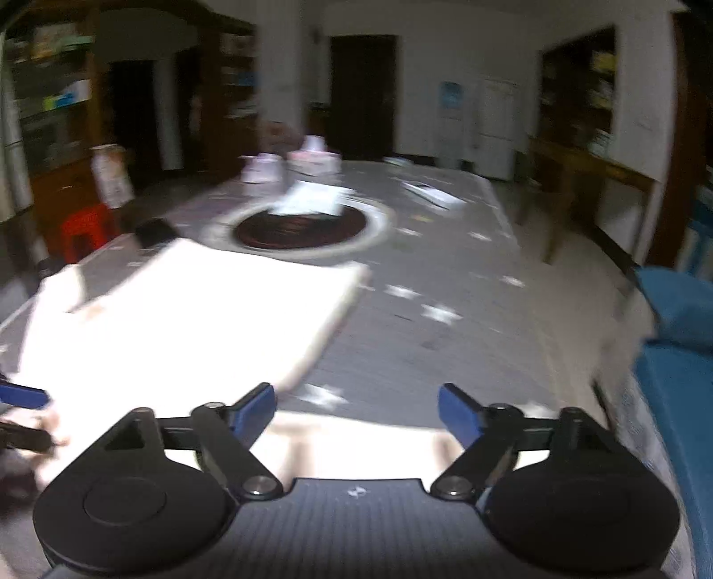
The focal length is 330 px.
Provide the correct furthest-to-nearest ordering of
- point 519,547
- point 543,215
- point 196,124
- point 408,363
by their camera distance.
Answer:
point 196,124 → point 543,215 → point 408,363 → point 519,547

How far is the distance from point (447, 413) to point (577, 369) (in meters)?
1.375

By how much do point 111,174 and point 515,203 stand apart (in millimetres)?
3629

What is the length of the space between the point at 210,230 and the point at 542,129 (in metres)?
4.718

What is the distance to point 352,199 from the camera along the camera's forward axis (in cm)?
63.0

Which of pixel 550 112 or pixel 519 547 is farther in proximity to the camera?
pixel 550 112

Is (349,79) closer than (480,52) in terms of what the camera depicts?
No

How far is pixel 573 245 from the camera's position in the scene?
2258mm

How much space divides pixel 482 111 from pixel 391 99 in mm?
1310

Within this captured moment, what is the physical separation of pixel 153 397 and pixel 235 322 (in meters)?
0.105

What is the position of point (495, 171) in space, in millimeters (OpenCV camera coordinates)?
(1884, -1850, 3931)

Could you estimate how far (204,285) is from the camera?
340 millimetres

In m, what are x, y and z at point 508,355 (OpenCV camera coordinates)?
(0.131, 0.040, 0.262)

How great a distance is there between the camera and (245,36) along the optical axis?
2896 mm

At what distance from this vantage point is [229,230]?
1.661 ft

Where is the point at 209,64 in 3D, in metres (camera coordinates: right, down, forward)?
(-1.654, -2.747, 2.704)

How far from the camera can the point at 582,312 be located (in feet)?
4.904

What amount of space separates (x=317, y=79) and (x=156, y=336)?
483.6 centimetres

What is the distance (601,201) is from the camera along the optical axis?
7.234ft

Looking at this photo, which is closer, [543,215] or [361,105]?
[543,215]

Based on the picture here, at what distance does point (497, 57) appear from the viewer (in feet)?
10.706

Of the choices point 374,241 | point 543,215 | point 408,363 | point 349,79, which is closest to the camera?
point 408,363

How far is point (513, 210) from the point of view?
2.858 metres
